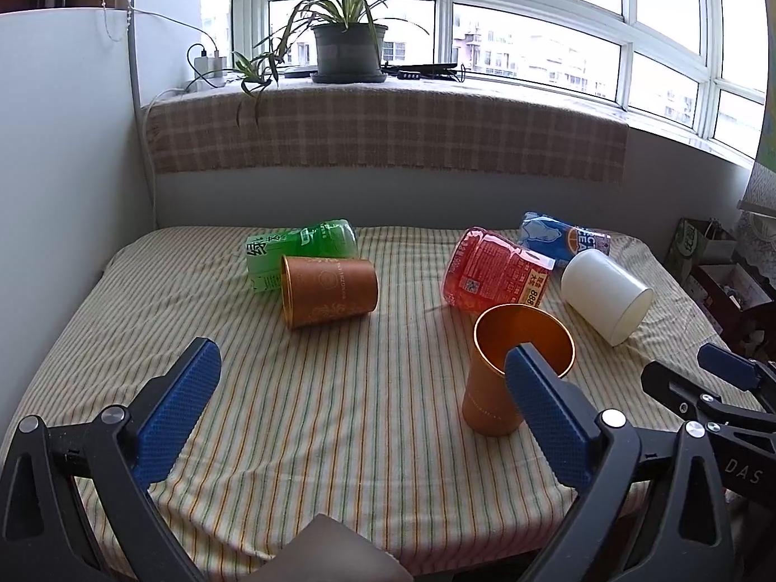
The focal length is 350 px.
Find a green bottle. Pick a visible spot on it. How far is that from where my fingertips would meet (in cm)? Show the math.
Where the fingertips would meet: pixel (358, 336), depth ~ 13.1 cm
Green bottle: pixel (302, 245), depth ~ 35.1 cm
Ahead = object depth - fingertip depth = 35.1 - 13.1 = 22.0 cm
Right of the fingertips ~ -5.8 cm
Down from the fingertips ~ -3.6 cm
Straight-line distance = sqrt(ahead**2 + right**2 + down**2) = sqrt(22.0**2 + (-5.8)**2 + (-3.6)**2) = 23.0 cm
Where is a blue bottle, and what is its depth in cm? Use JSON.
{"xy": [560, 239], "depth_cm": 37.4}
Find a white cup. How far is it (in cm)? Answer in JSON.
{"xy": [605, 295], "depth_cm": 27.6}
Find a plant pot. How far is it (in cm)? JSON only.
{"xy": [347, 49], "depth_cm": 54.7}
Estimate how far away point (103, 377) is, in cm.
24.2
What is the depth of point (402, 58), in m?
1.166
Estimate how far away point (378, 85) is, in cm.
51.4
